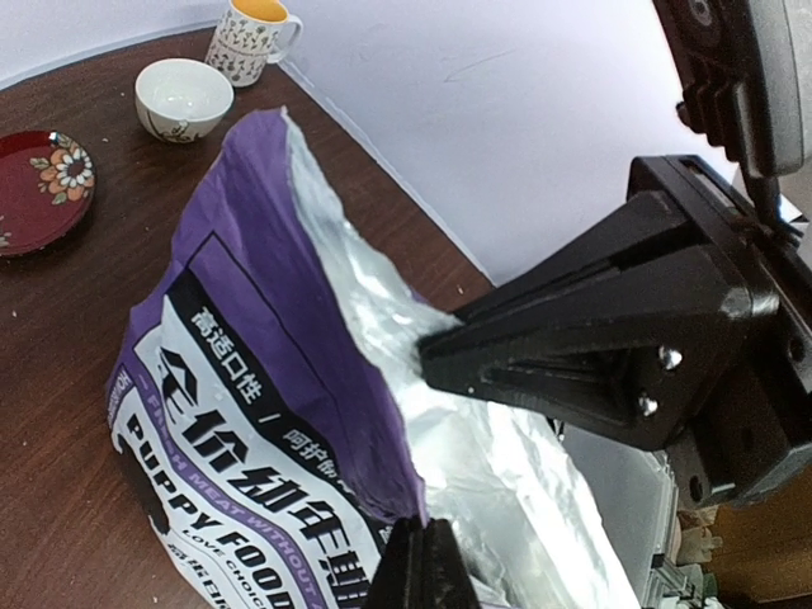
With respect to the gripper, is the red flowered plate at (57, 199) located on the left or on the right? Left!
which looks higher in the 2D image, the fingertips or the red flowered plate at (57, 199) The red flowered plate at (57, 199)
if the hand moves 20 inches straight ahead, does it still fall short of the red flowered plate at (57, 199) no
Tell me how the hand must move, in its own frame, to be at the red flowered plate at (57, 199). Left 14.1 inches, up 2.6 inches, forward 10.3 inches
